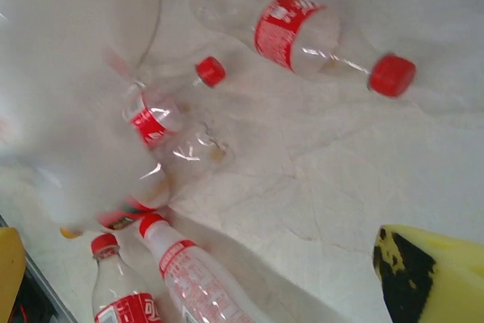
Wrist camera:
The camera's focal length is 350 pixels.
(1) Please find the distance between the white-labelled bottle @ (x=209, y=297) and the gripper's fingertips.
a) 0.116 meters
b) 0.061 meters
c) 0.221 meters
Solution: c
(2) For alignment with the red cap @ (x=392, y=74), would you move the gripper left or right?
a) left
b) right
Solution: b
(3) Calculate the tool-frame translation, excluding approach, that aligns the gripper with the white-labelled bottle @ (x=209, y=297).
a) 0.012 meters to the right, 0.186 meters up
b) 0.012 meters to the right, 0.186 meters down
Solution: b
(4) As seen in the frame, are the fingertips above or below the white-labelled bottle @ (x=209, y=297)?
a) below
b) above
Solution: b
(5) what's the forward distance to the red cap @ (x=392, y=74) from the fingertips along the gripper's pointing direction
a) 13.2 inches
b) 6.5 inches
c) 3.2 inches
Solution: b
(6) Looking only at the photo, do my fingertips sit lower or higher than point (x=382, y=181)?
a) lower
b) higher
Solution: a
